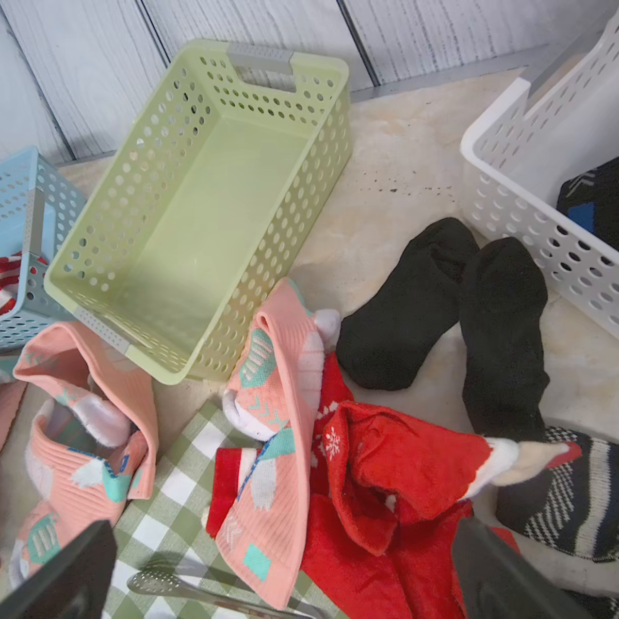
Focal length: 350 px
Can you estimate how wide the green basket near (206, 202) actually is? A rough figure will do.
approx. 213mm
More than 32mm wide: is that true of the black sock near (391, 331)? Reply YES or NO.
YES
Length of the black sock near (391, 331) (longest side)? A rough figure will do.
approx. 148mm
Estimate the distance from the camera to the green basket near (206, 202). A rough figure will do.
approx. 407mm
